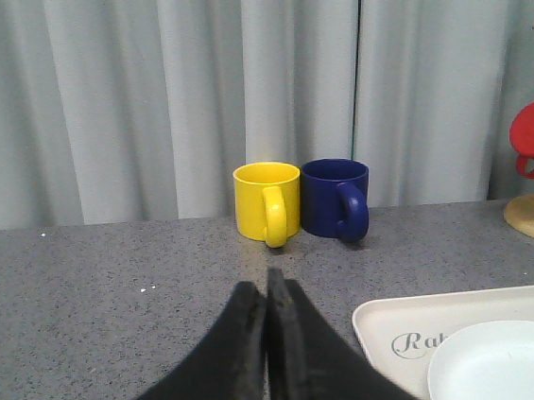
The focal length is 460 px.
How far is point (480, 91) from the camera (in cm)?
62.2
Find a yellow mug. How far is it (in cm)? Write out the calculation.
Position in the image: (267, 186)
Endpoints: (235, 204), (299, 204)
Apparent size = 299 − 235 = 64 px
True size ≈ 8.3 cm
Depth = focal length × true size ÷ apparent size = 460 × 8.3 ÷ 64 = 59.7 cm
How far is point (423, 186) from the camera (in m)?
0.690
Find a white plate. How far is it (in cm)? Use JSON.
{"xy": [497, 373], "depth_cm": 37.3}
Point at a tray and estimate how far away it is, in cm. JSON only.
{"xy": [401, 331], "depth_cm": 42.5}
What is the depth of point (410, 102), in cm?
64.1
